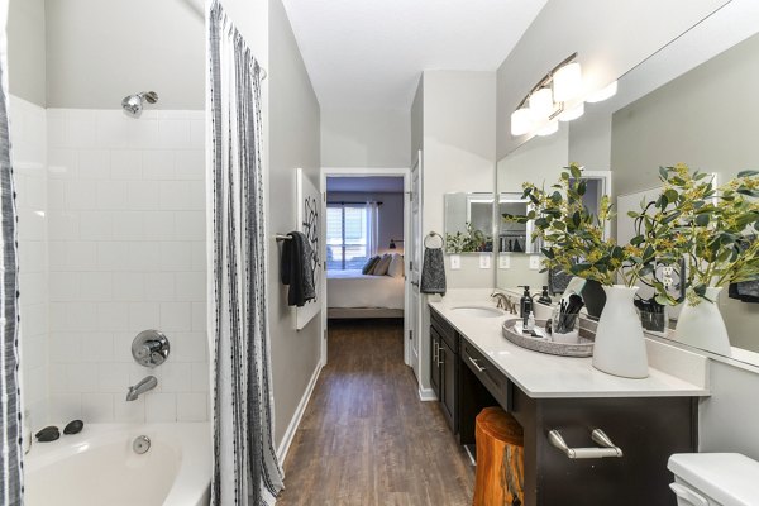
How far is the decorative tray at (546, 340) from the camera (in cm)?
133.4
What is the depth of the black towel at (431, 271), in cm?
247.7
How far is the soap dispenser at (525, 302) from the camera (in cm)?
190.9
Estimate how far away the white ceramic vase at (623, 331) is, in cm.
110.7
